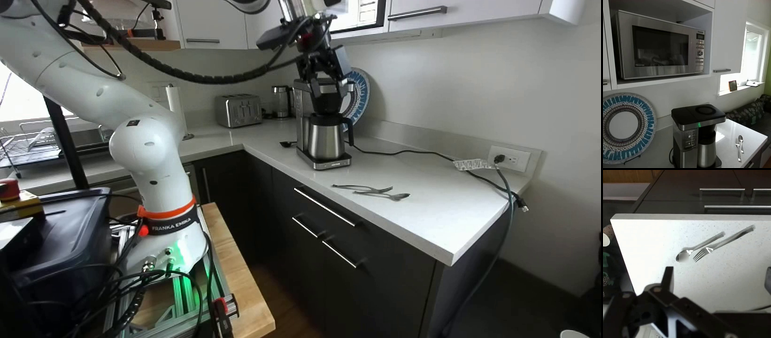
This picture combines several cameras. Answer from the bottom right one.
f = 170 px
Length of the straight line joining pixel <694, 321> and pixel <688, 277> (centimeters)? 48.6cm
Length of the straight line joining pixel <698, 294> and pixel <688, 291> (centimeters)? 4.0cm
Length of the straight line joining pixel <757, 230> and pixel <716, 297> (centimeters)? 29.0cm
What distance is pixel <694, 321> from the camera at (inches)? 3.2in
